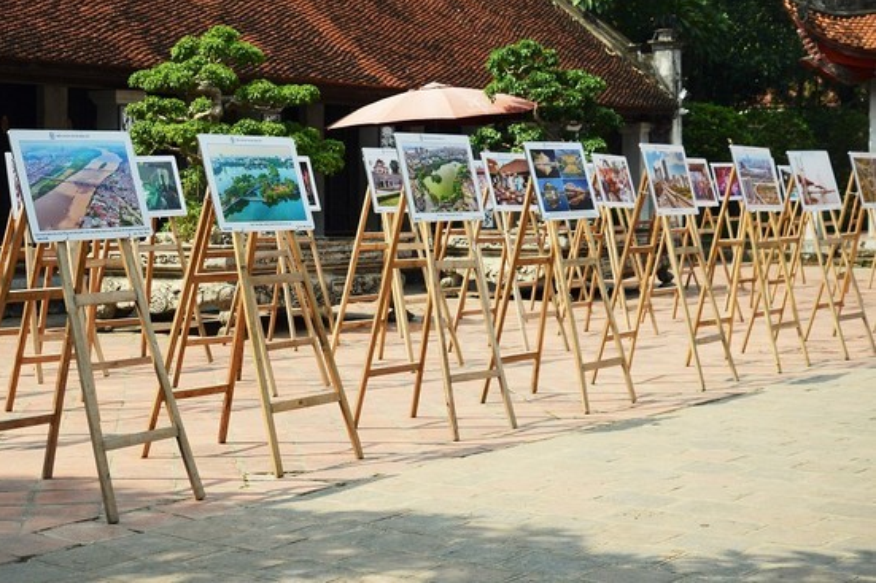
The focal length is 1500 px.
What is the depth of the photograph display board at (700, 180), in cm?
1220.3
